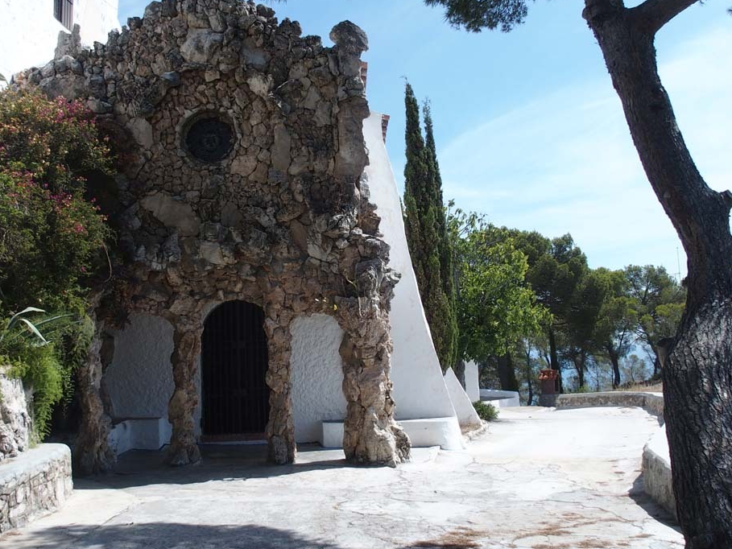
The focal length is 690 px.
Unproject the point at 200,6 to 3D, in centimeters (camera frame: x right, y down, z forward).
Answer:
(-246, -400, 1015)

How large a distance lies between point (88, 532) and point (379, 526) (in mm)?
2624

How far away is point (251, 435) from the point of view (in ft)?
41.5

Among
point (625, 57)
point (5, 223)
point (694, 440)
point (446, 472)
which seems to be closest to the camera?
point (694, 440)

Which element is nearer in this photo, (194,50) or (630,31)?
(630,31)

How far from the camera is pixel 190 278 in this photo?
10347 mm

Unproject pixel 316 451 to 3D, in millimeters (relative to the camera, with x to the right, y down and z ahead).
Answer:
(-837, 2959, 11658)

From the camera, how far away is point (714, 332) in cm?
414

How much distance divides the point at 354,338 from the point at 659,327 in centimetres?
2839

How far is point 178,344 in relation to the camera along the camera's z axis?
10.6 m

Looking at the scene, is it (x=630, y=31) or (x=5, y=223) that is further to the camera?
(x=5, y=223)

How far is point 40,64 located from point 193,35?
438cm

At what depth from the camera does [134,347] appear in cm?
1224

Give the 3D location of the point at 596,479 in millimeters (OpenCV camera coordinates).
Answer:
(3008, 2673, 9064)

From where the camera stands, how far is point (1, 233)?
25.4 ft

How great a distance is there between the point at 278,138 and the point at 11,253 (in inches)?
171

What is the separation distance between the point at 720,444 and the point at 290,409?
756cm

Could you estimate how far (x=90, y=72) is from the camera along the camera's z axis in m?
10.6

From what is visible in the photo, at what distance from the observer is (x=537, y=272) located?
35104mm

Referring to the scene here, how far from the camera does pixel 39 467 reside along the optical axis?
6.69m

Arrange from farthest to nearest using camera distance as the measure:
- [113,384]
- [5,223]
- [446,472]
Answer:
[113,384], [446,472], [5,223]

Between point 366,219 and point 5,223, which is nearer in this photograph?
point 5,223

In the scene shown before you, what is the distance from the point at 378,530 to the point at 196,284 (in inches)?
209
